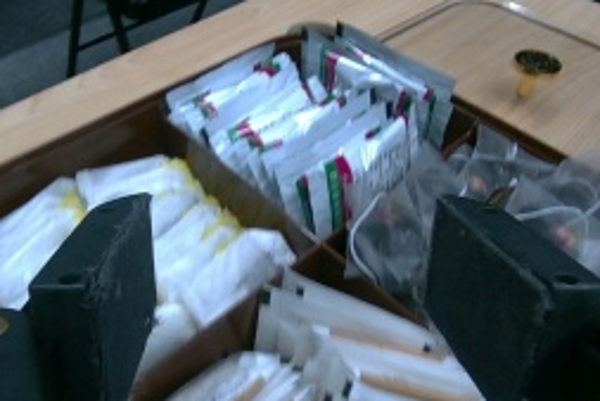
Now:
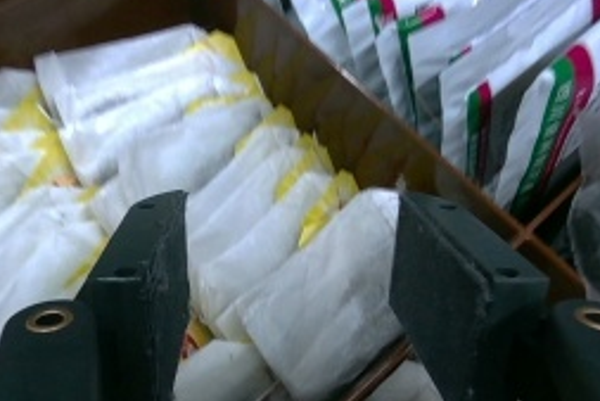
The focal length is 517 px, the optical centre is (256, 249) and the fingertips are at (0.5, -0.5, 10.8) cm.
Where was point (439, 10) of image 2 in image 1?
[280, 142]
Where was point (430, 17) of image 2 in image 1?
[274, 145]
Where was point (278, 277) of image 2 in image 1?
[201, 275]
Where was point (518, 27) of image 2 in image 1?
[319, 149]
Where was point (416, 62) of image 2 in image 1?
[267, 167]
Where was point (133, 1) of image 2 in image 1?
[130, 144]
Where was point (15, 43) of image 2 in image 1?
[67, 165]
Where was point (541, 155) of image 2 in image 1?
[337, 209]
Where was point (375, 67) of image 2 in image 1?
[252, 171]
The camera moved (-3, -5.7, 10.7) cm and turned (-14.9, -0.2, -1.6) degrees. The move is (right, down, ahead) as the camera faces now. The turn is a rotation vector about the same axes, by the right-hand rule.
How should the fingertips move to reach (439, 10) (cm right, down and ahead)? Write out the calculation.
Match in image 1: (280, 142)
Lens distortion: small
Without the rotation = (280, 142) rotated by (14.9, 0.2, 1.6) degrees = (289, -9)
Parallax in x = 289 - 439 = -150 px
Pixels from centre = 289 - 256 = 33 px
Depth = (focal length × move right - pixels from centre × move ahead) / parallax = (517 × (-3) - 33 × 10.7) / (-150) = (-1551 - 353.1) / (-150) = -1904.1 / (-150) = 12.7 cm
Right of the camera = (x - centre x) × depth / focal length = (439 - 256) × 12.7 / 517 = 4.5 cm
Down from the camera = (y - centre y) × depth / focal length = (10 - 249) × 12.7 / 517 = -5.9 cm
From the fingertips = (right, down, depth) - fingertips = (4.5, -5.9, 12.7) - (0.5, -0.5, 10.8) = (4.0, -5.4, 1.9) cm
Would the fingertips close on that exact spot? no
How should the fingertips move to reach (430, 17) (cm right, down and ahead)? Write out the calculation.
Match in image 1: (274, 145)
Lens distortion: small
Without the rotation = (274, 145) rotated by (14.9, 0.2, 1.6) degrees = (283, -6)
Parallax in x = 283 - 430 = -147 px
Pixels from centre = 283 - 256 = 27 px
Depth = (focal length × move right - pixels from centre × move ahead) / parallax = (517 × (-3) - 27 × 10.7) / (-147) = (-1551 - 288.9) / (-147) = -1839.9 / (-147) = 12.5 cm
Right of the camera = (x - centre x) × depth / focal length = (430 - 256) × 12.5 / 517 = 4.2 cm
Down from the camera = (y - centre y) × depth / focal length = (17 - 249) × 12.5 / 517 = -5.6 cm
From the fingertips = (right, down, depth) - fingertips = (4.2, -5.6, 12.5) - (0.5, -0.5, 10.8) = (3.7, -5.1, 1.7) cm
Would the fingertips close on that exact spot? no
